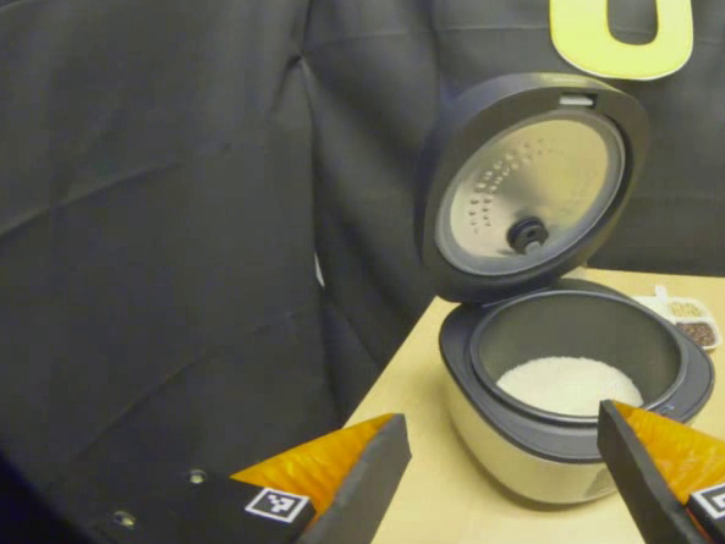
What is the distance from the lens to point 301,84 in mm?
791

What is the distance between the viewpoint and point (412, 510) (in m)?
0.345

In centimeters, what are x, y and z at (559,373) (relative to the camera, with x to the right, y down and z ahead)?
(23.2, 15.0, 42.5)

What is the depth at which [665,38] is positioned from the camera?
1.464ft

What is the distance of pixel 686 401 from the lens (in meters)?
0.231

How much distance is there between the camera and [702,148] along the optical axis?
1.674 ft

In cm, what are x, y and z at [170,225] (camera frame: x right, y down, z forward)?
(-36.1, -7.9, 65.2)

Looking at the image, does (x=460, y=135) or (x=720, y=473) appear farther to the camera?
(x=460, y=135)

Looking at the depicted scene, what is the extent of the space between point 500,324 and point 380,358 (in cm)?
77.9

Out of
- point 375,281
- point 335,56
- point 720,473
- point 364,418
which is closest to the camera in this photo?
point 720,473

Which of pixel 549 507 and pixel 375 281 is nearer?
pixel 549 507

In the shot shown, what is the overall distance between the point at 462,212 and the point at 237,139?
552mm

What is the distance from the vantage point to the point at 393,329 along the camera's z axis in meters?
1.070

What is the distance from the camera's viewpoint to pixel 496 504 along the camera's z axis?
0.330 meters

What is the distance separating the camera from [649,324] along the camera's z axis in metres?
0.337

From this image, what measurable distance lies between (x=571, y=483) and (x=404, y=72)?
83.5 centimetres

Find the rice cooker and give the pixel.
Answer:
[560,413]

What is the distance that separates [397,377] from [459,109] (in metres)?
0.429
